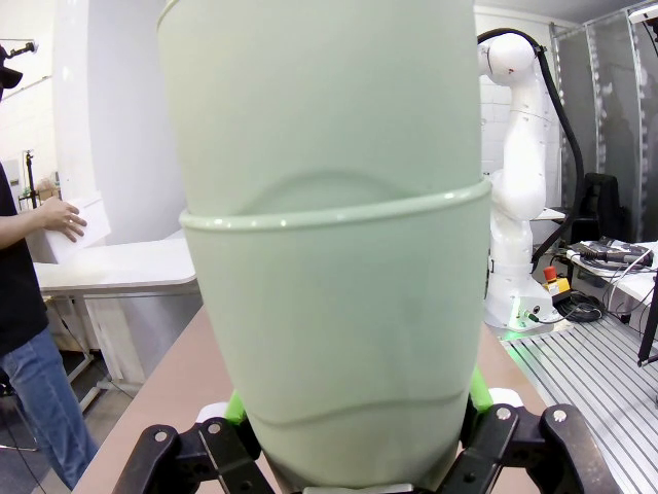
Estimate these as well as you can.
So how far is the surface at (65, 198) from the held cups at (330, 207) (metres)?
roughly 2.058 metres
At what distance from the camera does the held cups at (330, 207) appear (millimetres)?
roughly 64 millimetres
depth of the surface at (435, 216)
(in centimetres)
roughly 6.6 centimetres
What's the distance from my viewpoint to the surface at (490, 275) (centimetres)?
roughly 89.1 centimetres
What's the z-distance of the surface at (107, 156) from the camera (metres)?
roughly 1.712 metres
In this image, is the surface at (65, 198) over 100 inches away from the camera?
nope
